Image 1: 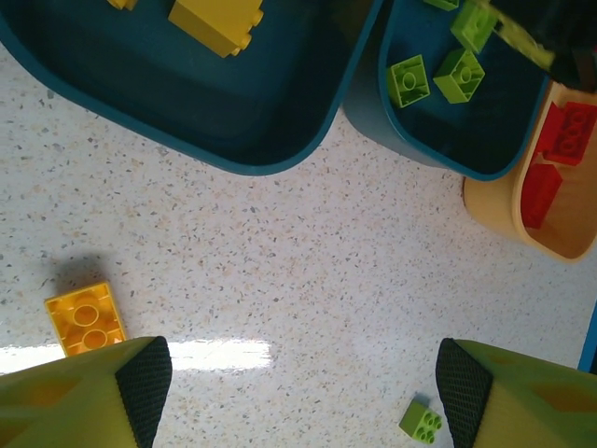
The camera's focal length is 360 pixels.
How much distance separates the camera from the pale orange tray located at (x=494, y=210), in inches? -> 13.0 inches
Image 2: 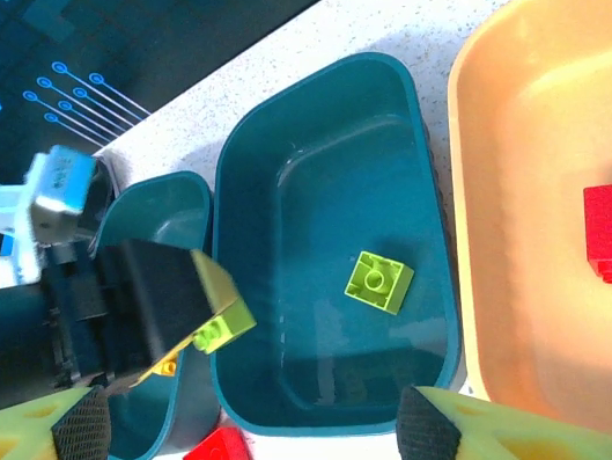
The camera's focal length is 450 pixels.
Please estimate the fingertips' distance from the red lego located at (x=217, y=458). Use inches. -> 10.8 inches
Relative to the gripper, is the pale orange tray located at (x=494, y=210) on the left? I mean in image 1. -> no
